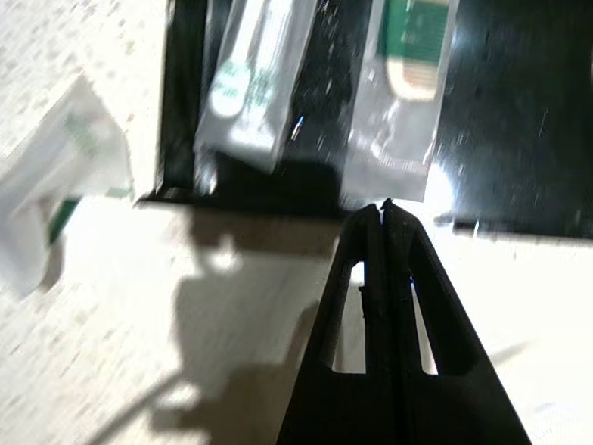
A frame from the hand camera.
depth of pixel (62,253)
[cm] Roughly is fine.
25 cm
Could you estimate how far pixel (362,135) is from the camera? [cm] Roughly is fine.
22 cm
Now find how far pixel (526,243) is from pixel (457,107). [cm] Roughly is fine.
7 cm
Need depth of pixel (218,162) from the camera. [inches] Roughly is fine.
9 in
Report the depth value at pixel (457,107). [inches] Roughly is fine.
9 in
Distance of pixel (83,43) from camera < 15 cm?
no
